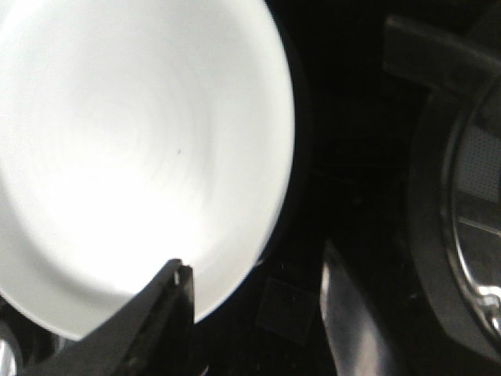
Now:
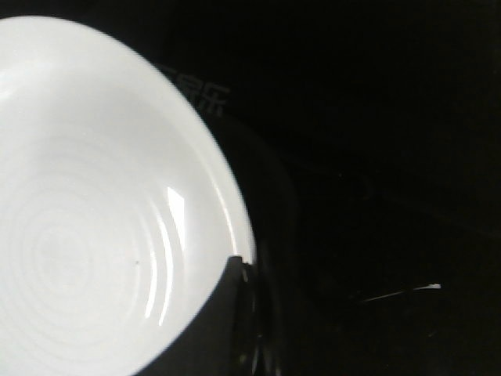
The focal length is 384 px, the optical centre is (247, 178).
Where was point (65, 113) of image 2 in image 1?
out of view
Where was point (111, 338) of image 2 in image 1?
out of view
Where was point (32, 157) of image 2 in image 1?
out of view
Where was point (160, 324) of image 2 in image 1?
out of view
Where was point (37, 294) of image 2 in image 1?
out of view
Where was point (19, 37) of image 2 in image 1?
out of view
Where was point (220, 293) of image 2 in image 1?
on the gripper
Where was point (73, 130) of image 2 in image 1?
out of view
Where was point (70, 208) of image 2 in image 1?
out of view
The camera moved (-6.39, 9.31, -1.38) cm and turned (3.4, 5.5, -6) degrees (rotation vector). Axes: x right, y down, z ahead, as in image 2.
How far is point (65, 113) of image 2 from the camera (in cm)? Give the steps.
Same point in image 1: out of view, so can't triangulate
Depth ≈ 15.9 cm
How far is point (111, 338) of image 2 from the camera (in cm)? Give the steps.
Same point in image 1: out of view, so can't triangulate
Depth ≈ 15.9 cm
